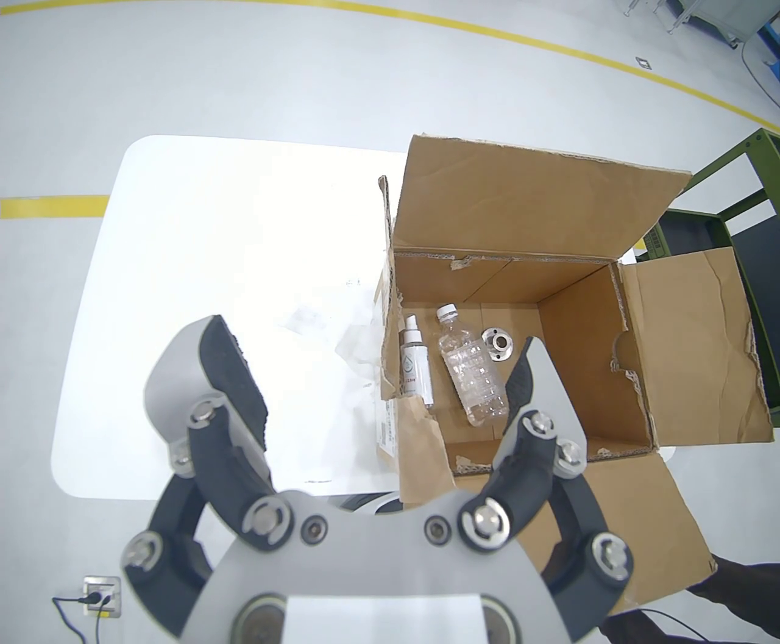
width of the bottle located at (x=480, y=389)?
About 6.3cm.

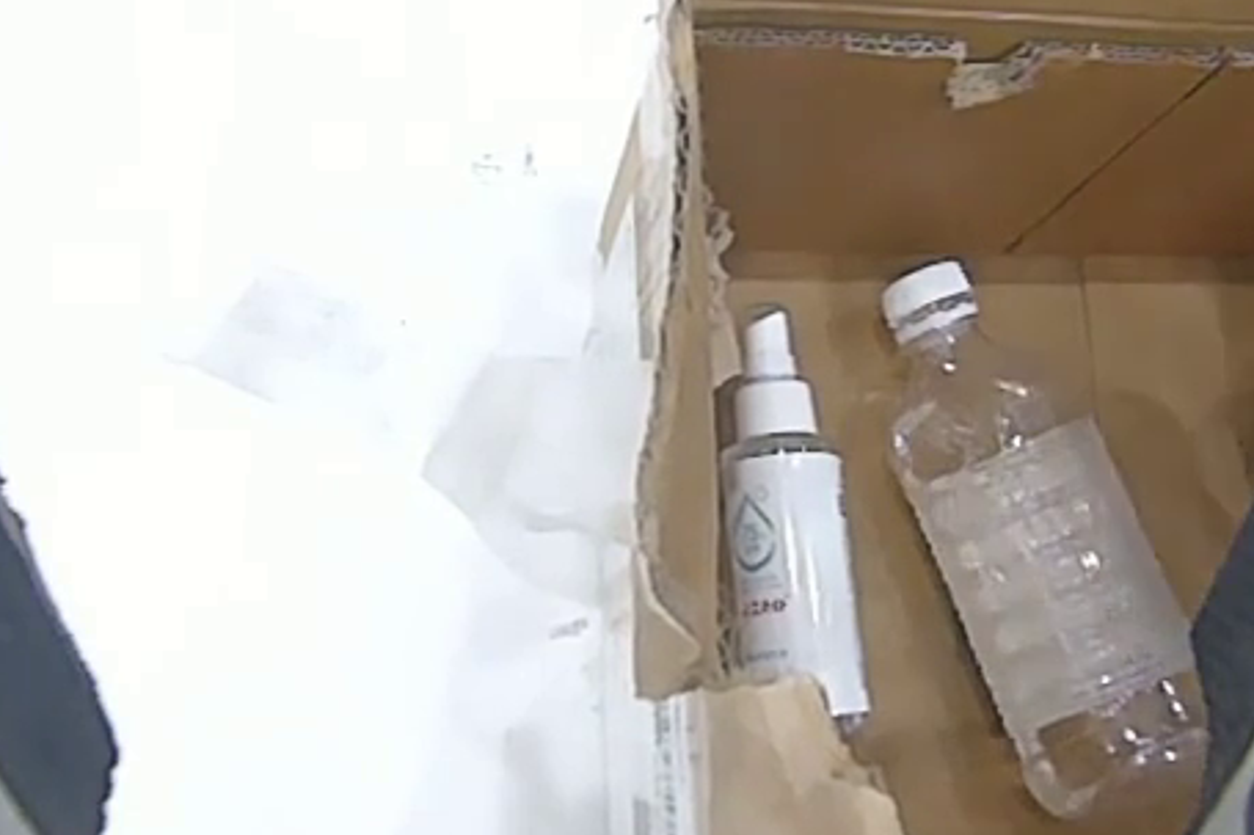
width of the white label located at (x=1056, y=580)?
About 6.5cm.

